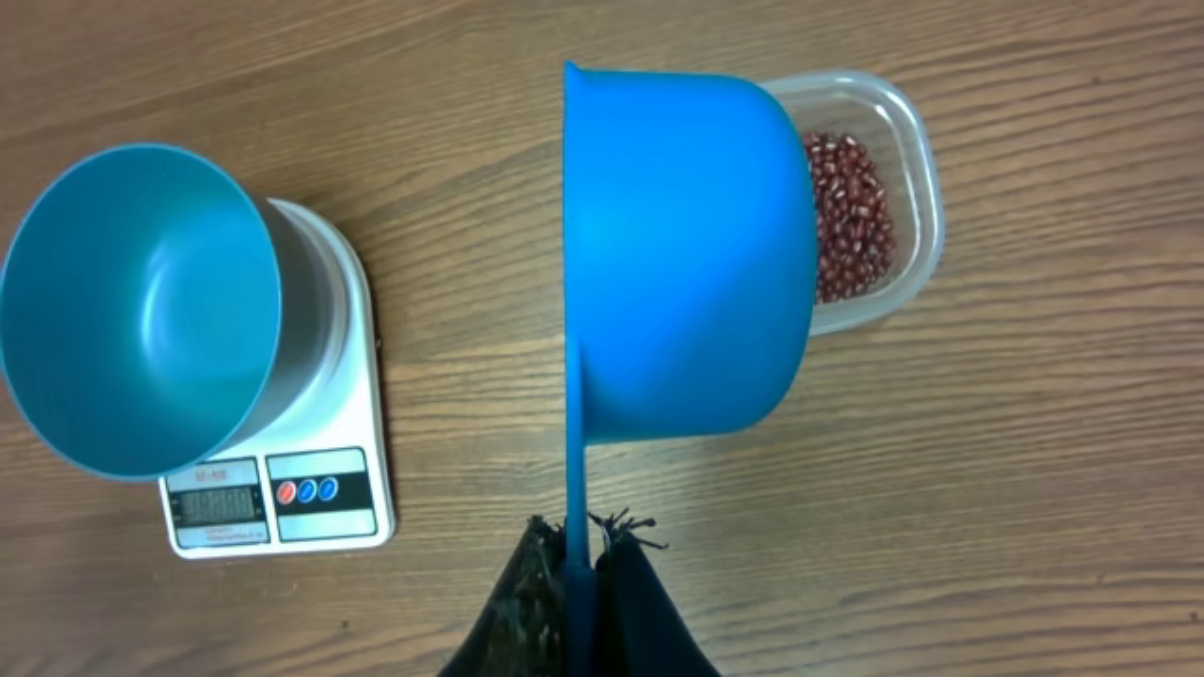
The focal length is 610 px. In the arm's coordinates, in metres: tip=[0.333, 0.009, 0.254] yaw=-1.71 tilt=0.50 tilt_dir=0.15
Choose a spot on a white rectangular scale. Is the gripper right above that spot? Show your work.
White rectangular scale: pixel (286, 495)
Spot straight below the gripper: (667, 417)
Gap right in the image ≈ -0.232 m
Gap up in the image ≈ -0.052 m
Image right, in the arm's axes = (cos(yaw), sin(yaw)) = (cos(-1.71), sin(-1.71)) = (-0.139, -0.990)
Image up, in the arm's axes = (-sin(yaw), cos(yaw)) = (0.990, -0.139)
Move = gap right · image right + gap up · image up = -0.232 · (-0.139, -0.990) + (-0.052) · (0.990, -0.139) = (-0.019, 0.237) m
New position = tip + move = (0.333, 0.009) + (-0.019, 0.237) = (0.314, 0.246) m
Length of the move = √((-0.019)² + 0.237²) = 0.238 m
Lined up (within 0.02 m)? 0.238 ≥ 0.02, so no
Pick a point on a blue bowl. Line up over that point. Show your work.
Blue bowl: pixel (157, 288)
Spot straight below the gripper: (667, 417)
Gap right in the image ≈ -0.308 m
Gap up in the image ≈ 0.075 m
Image right, in the arm's axes = (cos(yaw), sin(yaw)) = (cos(-1.71), sin(-1.71)) = (-0.139, -0.990)
Image up, in the arm's axes = (-sin(yaw), cos(yaw)) = (0.990, -0.139)
Move = gap right · image right + gap up · image up = -0.308 · (-0.139, -0.990) + 0.075 · (0.990, -0.139) = (0.117, 0.294) m
New position = tip + move = (0.333, 0.009) + (0.117, 0.294) = (0.450, 0.303) m
Length of the move = √(0.117² + 0.294²) = 0.316 m
Lined up already (within 0.02 m)? 0.316 ≥ 0.02, so no
